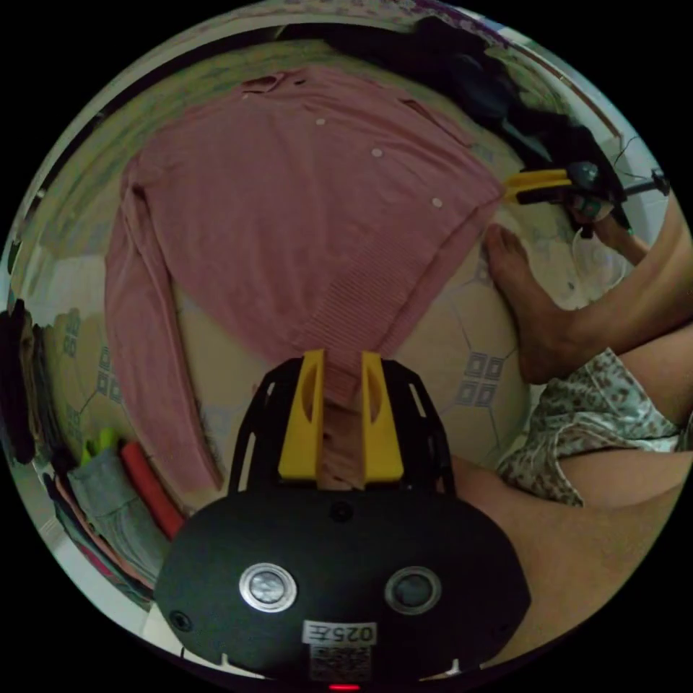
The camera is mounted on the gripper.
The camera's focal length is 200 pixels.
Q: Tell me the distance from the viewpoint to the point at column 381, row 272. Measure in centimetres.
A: 20.4 cm.
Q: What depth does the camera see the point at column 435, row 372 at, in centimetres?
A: 22.3 cm or so.
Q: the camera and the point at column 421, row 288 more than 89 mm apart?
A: Yes
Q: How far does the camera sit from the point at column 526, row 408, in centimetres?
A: Roughly 25.6 cm from the viewpoint.
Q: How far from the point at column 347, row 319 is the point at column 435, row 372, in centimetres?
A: Somewhere around 11.8 cm.
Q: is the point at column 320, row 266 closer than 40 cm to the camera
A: Yes
